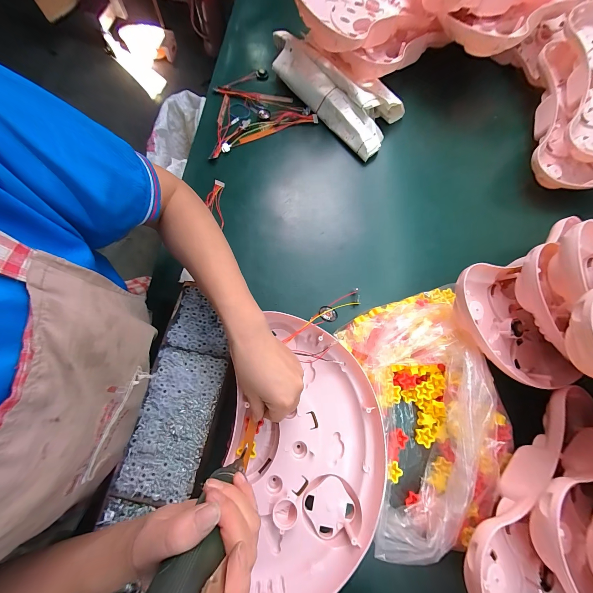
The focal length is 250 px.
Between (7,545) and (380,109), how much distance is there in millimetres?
745

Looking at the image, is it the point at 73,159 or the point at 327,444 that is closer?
the point at 73,159

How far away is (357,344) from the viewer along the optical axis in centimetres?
38.3

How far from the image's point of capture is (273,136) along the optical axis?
0.528 metres

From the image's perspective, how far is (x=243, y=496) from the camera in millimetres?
211

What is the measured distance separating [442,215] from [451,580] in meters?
0.599

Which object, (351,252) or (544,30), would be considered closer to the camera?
(351,252)

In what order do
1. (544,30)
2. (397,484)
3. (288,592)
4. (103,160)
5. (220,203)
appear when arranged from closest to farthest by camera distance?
(103,160), (288,592), (397,484), (220,203), (544,30)

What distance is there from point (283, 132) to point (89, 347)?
1.740 ft

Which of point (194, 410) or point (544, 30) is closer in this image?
point (194, 410)

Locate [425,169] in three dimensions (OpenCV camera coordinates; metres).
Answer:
(0.253, -0.249, 0.490)

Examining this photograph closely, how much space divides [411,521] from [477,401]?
17.9cm

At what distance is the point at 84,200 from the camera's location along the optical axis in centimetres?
21.9

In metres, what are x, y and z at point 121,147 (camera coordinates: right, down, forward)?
(-0.170, -0.145, 0.243)

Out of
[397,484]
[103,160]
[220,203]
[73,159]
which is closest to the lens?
[73,159]

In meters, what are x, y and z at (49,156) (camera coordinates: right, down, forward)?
(-0.183, -0.104, 0.186)

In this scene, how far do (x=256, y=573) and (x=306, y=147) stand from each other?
0.685m

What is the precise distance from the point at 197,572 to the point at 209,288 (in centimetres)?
23.0

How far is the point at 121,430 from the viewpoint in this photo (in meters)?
0.279

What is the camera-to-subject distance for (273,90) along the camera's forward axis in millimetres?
588

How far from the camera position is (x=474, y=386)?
0.337 meters

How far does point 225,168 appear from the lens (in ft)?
1.627

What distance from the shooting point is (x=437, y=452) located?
0.364 meters
